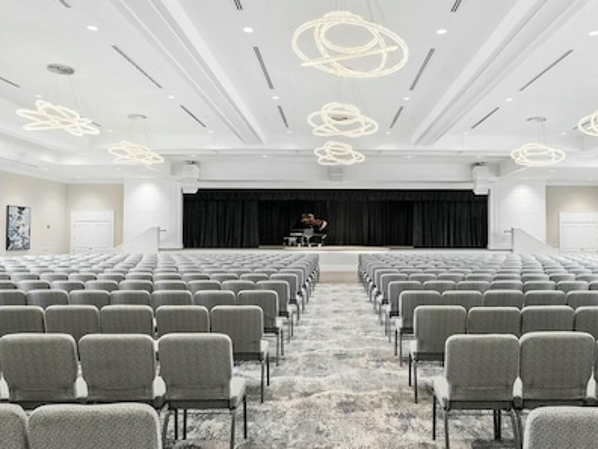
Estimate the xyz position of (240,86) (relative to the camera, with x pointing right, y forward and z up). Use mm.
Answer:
(-1461, 12897, 3540)

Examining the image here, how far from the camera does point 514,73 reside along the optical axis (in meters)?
10.7

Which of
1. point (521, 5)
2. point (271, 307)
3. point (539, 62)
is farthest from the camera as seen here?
point (539, 62)

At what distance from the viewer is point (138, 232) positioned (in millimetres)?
23251

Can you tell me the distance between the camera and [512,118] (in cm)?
1543

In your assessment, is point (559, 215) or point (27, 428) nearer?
point (27, 428)

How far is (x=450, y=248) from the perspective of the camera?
2486 centimetres

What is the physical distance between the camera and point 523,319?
186 inches

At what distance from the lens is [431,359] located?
480cm

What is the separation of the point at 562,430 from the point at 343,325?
6800 mm

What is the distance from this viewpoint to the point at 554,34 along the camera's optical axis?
8191 millimetres

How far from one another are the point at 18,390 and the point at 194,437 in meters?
1.31

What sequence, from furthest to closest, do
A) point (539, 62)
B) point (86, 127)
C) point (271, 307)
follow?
1. point (86, 127)
2. point (539, 62)
3. point (271, 307)

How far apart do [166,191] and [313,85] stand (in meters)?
12.5

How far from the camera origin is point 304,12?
847 cm

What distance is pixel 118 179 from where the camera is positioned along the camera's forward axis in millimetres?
23902

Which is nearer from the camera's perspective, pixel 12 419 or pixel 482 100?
pixel 12 419

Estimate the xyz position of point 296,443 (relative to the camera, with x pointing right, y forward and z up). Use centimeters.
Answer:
(-1, 387, -170)

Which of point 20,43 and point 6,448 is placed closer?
point 6,448

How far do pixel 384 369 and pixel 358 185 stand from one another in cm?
1761

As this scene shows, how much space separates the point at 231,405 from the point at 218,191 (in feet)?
69.2

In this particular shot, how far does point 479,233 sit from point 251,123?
49.0 feet

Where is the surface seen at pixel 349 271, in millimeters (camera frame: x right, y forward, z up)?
(2030, 19413, -1835)
